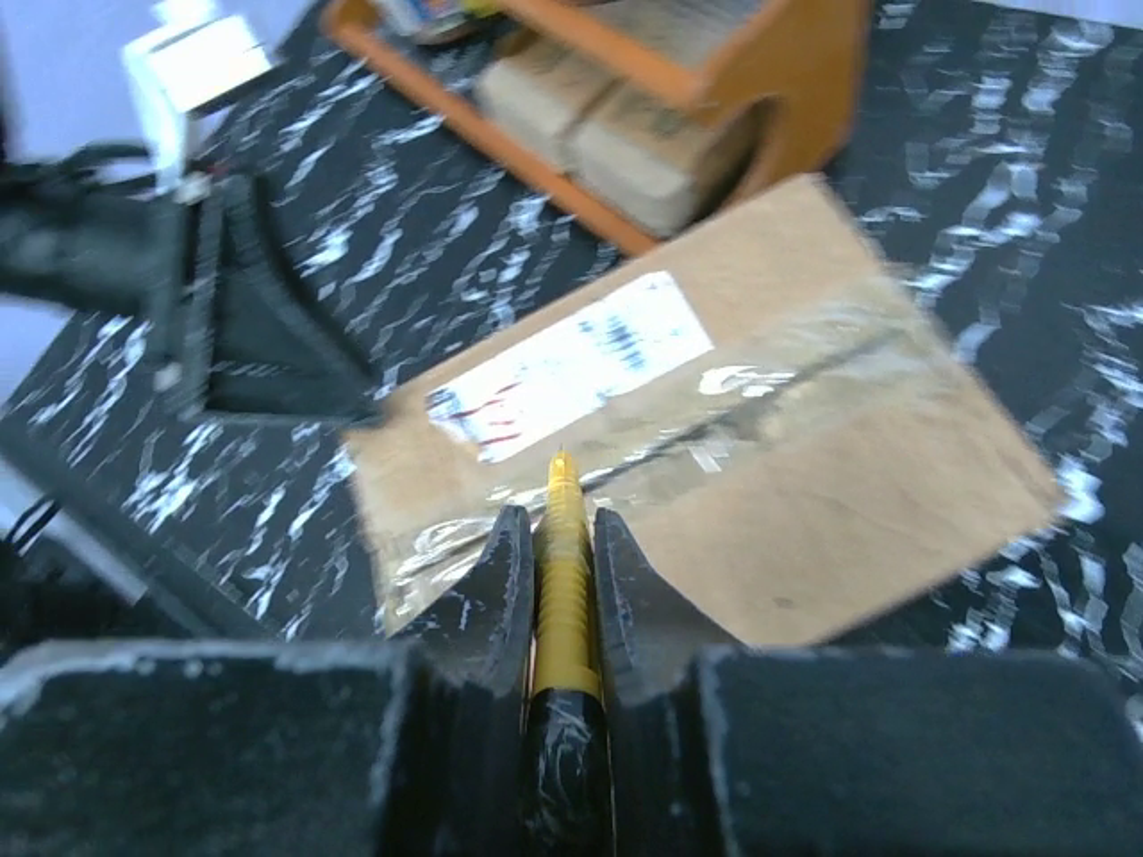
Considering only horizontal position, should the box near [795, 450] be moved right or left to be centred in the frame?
Left
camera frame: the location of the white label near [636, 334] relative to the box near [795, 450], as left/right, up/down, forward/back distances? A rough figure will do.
Left 6 centimetres, up 5 centimetres, forward 4 centimetres
